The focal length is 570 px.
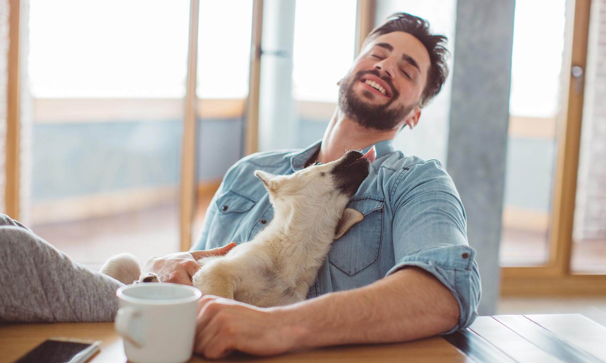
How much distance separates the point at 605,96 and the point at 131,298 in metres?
3.63

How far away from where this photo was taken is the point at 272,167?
6.06ft

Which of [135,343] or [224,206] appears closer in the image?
[135,343]

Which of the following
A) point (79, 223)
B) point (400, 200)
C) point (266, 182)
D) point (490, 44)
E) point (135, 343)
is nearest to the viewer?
point (135, 343)

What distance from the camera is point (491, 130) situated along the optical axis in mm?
2839

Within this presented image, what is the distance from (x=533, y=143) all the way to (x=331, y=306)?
3075mm

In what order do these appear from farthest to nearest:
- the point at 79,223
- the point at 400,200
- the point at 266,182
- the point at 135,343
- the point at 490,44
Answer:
the point at 79,223 → the point at 490,44 → the point at 266,182 → the point at 400,200 → the point at 135,343

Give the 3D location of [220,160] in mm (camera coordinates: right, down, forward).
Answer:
(-482, -125, 3318)

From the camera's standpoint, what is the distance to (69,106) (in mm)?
3165

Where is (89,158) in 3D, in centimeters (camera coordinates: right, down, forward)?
(-121, -13, 325)

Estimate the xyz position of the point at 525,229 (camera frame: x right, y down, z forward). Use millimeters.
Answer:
(1429, 309, 3620)

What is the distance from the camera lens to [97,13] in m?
3.10

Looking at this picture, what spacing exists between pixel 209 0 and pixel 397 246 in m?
2.34

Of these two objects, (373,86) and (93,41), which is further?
(93,41)

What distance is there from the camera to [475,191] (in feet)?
9.36

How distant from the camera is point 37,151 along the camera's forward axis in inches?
124

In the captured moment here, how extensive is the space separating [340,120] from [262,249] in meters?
0.62

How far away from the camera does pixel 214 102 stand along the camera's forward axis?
326 cm

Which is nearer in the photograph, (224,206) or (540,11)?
(224,206)

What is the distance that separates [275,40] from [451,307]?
248 centimetres

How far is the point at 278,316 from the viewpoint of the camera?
840mm

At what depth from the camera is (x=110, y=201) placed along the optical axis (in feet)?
10.9

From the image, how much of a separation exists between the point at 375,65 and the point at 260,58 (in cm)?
158
